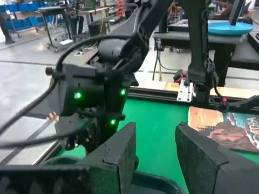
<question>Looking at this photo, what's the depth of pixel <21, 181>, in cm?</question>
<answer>3.7 cm</answer>
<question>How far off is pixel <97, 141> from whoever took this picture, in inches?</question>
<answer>12.6 in</answer>
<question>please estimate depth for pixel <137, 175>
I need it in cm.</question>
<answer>38.3 cm</answer>
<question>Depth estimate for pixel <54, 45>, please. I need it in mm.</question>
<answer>4398 mm</answer>
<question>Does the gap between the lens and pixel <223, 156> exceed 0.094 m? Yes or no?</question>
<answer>no</answer>
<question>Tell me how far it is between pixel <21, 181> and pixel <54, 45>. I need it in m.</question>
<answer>4.893 m</answer>
